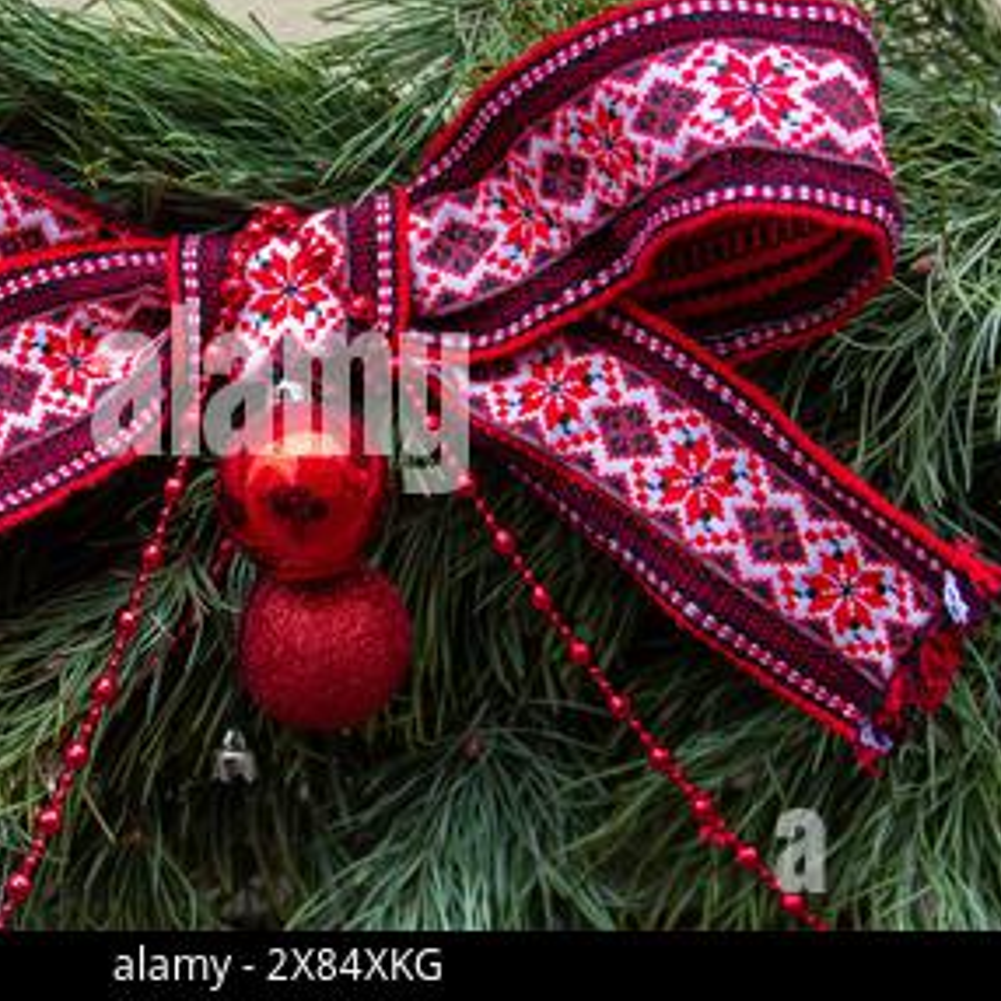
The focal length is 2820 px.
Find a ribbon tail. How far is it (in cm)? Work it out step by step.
Pixel: (740, 523)
Edges: (523, 355), (950, 677)
Span in pixels = sqrt((950 - 523)^2 + (677 - 355)^2) = 535 px
Physical span ≈ 18.0 cm
Depth = focal length * physical span / span in pixels = 2820 * 18.0 / 535 = 94.9 cm
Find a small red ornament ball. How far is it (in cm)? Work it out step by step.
Pixel: (302, 491)
Edges: (281, 404), (323, 575)
Span in pixels = sqrt((323 - 281)^2 + (575 - 404)^2) = 176 px
Physical span ≈ 5.7 cm
Depth = focal length * physical span / span in pixels = 2820 * 5.7 / 176 = 91.3 cm
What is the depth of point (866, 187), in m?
0.913
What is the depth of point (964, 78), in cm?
102.5
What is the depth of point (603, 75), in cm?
93.5
